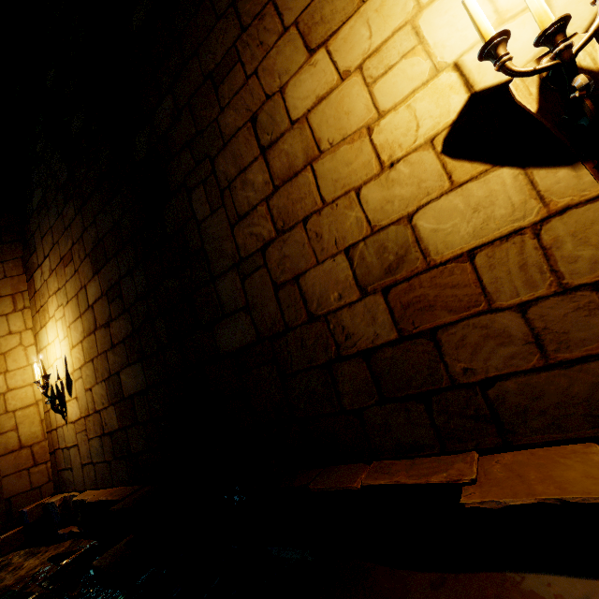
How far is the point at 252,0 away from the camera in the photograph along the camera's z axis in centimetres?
235

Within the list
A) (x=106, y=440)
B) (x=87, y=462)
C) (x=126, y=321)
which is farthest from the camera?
(x=87, y=462)

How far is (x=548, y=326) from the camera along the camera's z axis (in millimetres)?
1393

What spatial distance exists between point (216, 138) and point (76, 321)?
11.4ft

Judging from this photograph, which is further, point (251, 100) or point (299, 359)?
point (251, 100)

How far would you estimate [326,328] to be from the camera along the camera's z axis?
2.04 metres

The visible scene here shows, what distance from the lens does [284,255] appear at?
2.22 m

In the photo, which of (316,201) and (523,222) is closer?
(523,222)

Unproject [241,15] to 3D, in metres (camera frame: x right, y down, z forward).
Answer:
(-0.46, -2.29, 2.42)

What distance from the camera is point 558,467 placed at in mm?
1248

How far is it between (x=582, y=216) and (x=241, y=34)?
8.91 feet

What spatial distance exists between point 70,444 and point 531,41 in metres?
6.46

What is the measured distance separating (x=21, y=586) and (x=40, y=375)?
2506 mm

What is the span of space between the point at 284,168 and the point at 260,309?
1077 millimetres

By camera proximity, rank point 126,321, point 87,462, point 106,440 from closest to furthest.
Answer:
point 126,321 → point 106,440 → point 87,462

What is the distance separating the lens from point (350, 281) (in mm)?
1937

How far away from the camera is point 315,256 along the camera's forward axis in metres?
2.07

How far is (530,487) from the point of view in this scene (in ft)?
3.96

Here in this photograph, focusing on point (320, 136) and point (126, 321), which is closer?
point (320, 136)

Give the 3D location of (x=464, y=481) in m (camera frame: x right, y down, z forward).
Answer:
(0.76, 0.84, 1.38)

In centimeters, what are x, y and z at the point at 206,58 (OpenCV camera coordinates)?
(-83, -215, 267)

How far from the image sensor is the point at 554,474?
1.22 meters

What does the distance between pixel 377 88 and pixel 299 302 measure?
142cm
